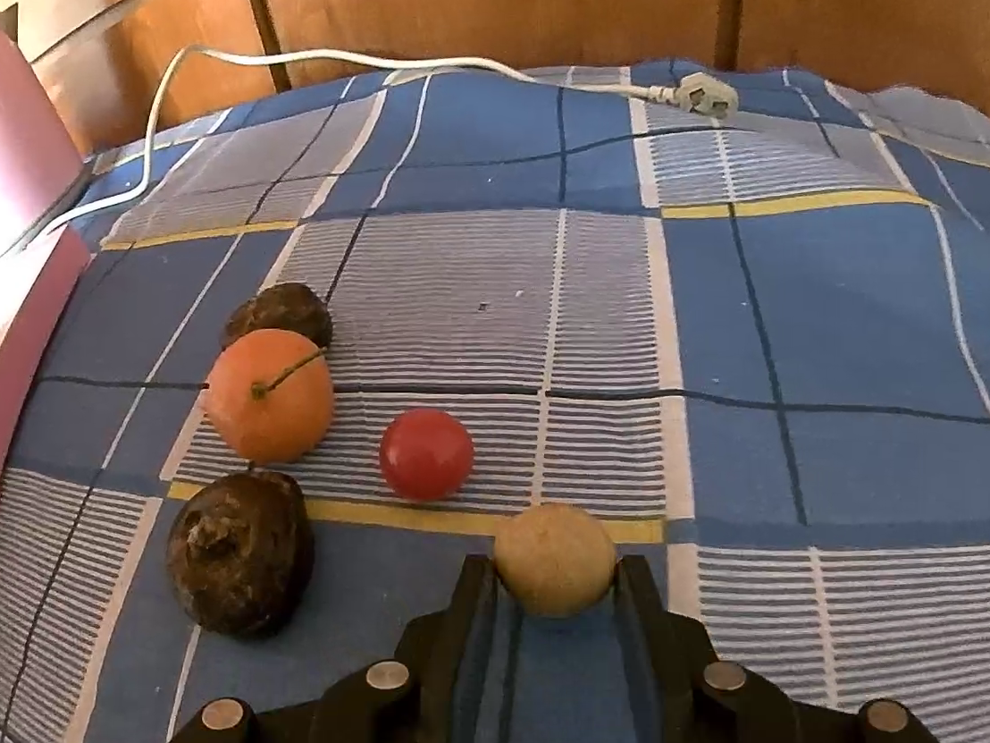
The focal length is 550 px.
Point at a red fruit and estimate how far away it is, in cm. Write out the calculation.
Position in the image: (425, 453)
Edges: (379, 455), (474, 455)
Apparent span = 474 - 379 = 95 px
Actual span: about 2.6 cm
Depth = focal length * actual span / apparent span = 550 * 2.6 / 95 = 15.1 cm
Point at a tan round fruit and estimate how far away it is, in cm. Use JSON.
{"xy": [555, 556], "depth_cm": 11.2}
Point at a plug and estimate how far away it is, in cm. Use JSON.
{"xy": [705, 93], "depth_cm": 27.4}
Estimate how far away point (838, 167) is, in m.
0.21
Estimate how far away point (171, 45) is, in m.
0.33
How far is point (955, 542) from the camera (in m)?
0.13
